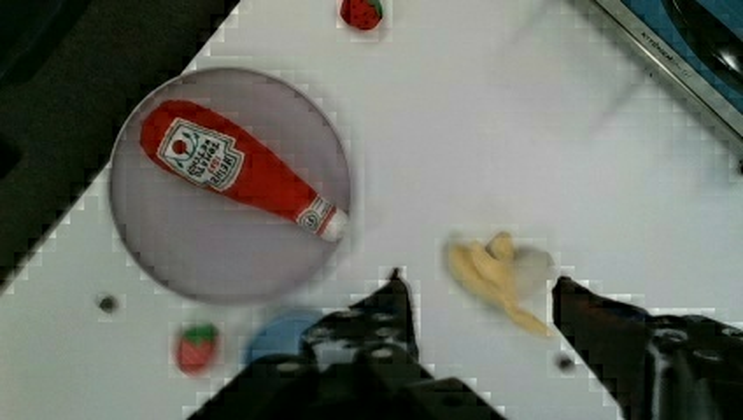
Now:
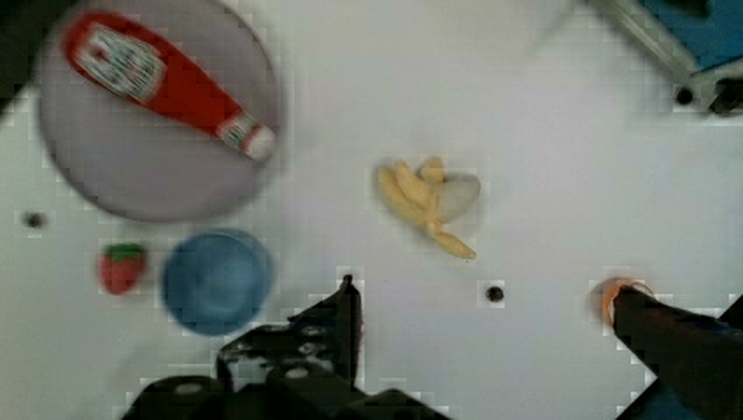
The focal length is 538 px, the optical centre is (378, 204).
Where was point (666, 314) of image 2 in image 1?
on the gripper
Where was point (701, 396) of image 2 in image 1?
on the gripper
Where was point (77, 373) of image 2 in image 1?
out of view
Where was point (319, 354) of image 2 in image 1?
on the gripper
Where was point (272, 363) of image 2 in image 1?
on the gripper
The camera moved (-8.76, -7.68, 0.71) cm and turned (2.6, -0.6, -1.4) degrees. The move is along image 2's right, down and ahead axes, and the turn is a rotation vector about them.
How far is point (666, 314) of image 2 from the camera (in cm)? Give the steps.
Same point in image 1: it moves with the camera, so can't triangulate
Depth by eye ~ 14.4 cm
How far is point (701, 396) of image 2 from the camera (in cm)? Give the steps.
Same point in image 1: it moves with the camera, so can't triangulate
Depth by eye ~ 12.6 cm
